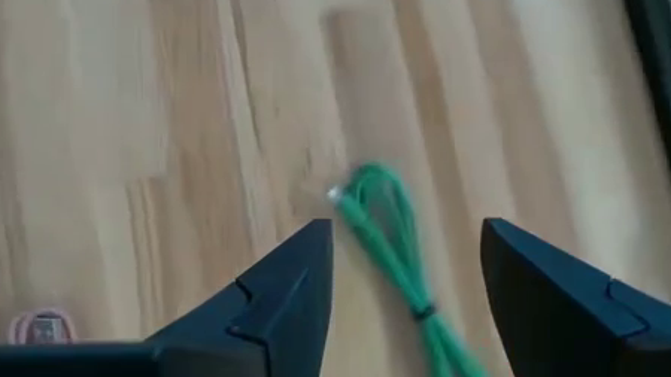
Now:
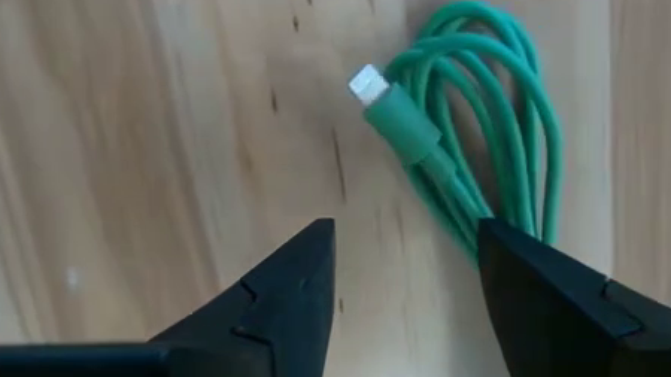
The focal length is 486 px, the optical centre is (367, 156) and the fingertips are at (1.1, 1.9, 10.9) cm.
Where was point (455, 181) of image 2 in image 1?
[378, 239]
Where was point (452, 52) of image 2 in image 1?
[369, 179]
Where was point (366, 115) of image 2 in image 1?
[337, 208]
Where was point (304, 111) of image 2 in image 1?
[307, 213]
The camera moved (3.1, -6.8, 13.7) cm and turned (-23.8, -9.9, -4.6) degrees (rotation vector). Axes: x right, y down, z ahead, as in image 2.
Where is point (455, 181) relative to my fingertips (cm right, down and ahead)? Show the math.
Same point in image 1: (378, 239)
Lens distortion: small
Without the rotation = (378, 239) rotated by (23.8, 9.9, 4.6) degrees = (467, 37)
Parallax in y = 37 - 181 = -144 px
Pixels from centre = 37 - 156 = -119 px
Depth = (focal length * move down - pixels from centre * move ahead) / parallax = (486 * (-6.8) - (-119) * 13.7) / (-144) = (-3304.8 - (-1630.3)) / (-144) = -1674.5 / (-144) = 11.6 cm
Right of the camera = (x - centre x) * depth / focal length = (455 - 367) * 11.6 / 486 = 2.1 cm
Down from the camera = (y - centre y) * depth / focal length = (181 - 156) * 11.6 / 486 = 0.6 cm
Offset = (right, down, depth) - fingertips = (2.1, 0.6, 11.6) - (1.1, 1.9, 10.9) = (1.0, -1.3, 0.7) cm
Between the fingers? maybe
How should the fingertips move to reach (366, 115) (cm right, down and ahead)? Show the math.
Same point in image 1: (337, 208)
Lens distortion: small
Without the rotation = (337, 208) rotated by (23.8, 9.9, 4.6) degrees = (427, 1)
Parallax in y = 1 - 115 = -114 px
Pixels from centre = 1 - 156 = -155 px
Depth = (focal length * move down - pixels from centre * move ahead) / parallax = (486 * (-6.8) - (-155) * 13.7) / (-114) = (-3304.8 - (-2123.5)) / (-114) = -1181.3 / (-114) = 10.4 cm
Right of the camera = (x - centre x) * depth / focal length = (366 - 367) * 10.4 / 486 = 0.0 cm
Down from the camera = (y - centre y) * depth / focal length = (115 - 156) * 10.4 / 486 = -0.9 cm
Offset = (right, down, depth) - fingertips = (0.0, -0.9, 10.4) - (1.1, 1.9, 10.9) = (-1.1, -2.8, -0.5) cm
Between the fingers? no
